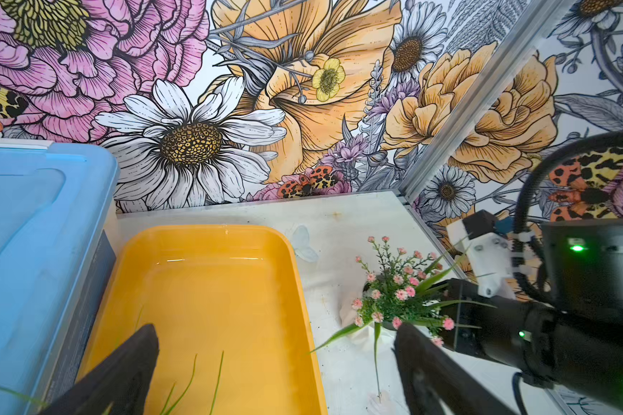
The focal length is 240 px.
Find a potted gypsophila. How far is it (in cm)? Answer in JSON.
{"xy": [400, 297], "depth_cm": 27.5}
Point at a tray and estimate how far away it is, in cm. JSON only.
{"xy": [206, 281], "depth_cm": 39.4}
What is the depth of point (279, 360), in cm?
34.2
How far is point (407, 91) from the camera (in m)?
0.470
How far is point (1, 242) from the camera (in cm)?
20.5
